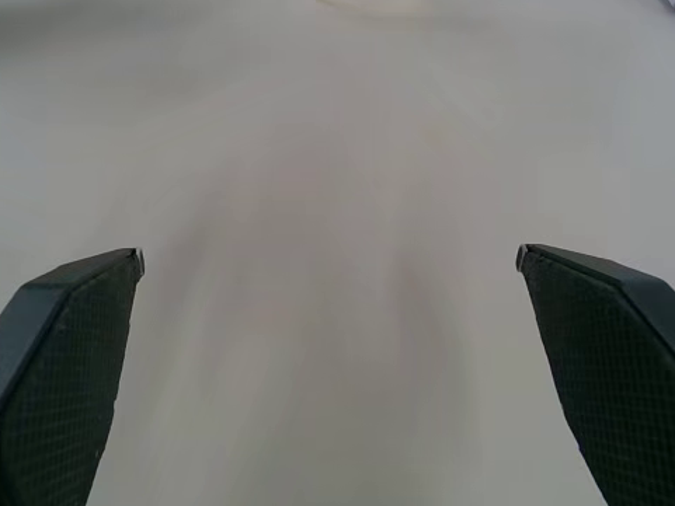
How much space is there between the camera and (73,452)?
7.0 cm

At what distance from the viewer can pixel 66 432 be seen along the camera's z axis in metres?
0.07

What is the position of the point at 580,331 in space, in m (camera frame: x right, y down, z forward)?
(0.036, 0.012, 0.084)

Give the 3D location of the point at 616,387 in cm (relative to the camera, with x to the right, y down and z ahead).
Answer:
(3.7, 1.8, 7.5)

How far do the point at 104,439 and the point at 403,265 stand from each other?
0.14m

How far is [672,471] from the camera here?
6.6 centimetres

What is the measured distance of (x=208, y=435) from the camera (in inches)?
5.47

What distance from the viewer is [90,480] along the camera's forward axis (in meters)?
0.07

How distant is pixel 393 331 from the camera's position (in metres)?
0.18

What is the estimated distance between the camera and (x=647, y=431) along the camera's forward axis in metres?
0.07

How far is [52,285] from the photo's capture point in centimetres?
7.1

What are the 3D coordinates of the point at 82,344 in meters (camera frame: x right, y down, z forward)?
(-0.034, 0.012, 0.072)

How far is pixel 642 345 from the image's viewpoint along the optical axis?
70 mm
